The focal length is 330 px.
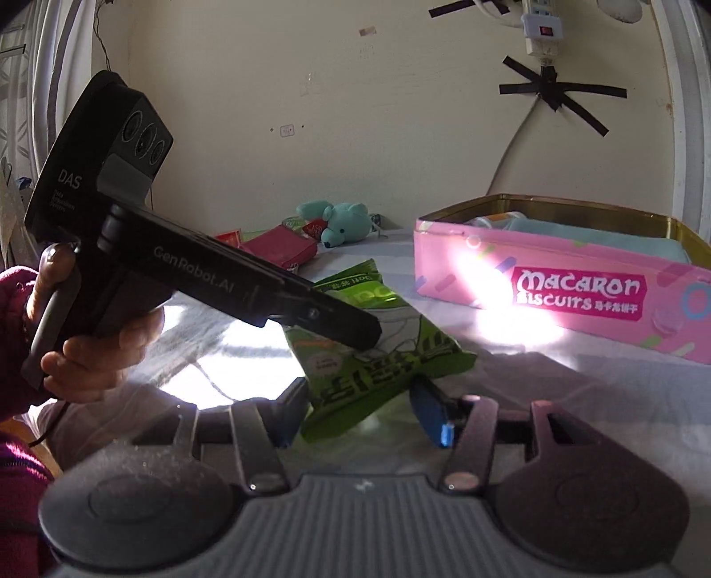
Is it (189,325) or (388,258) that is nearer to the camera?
(189,325)

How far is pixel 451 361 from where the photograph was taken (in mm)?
140

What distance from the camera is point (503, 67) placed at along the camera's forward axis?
1.329 feet

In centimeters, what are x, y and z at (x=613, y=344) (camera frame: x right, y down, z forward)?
(19.3, 2.9, 20.2)

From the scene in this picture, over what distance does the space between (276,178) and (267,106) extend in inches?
6.54

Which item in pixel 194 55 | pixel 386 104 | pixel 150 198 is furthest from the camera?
pixel 150 198

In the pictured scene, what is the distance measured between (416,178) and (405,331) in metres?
0.48

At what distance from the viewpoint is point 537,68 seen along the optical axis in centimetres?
38.1

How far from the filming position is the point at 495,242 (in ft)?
0.80

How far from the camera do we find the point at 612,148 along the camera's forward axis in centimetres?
39.1

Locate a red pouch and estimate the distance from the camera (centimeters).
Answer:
[280, 249], 41.4 centimeters

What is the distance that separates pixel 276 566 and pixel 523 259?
0.819ft

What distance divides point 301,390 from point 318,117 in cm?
60.3

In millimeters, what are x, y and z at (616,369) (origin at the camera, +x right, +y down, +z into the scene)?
(177, 44, 179)

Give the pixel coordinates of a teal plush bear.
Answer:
(347, 222)

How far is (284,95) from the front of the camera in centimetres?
56.6

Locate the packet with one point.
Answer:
(377, 365)

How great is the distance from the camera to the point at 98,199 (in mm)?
103

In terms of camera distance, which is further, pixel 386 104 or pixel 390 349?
pixel 386 104

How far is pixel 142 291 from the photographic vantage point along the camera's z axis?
140 millimetres

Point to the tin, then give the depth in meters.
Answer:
[577, 284], 0.210 meters
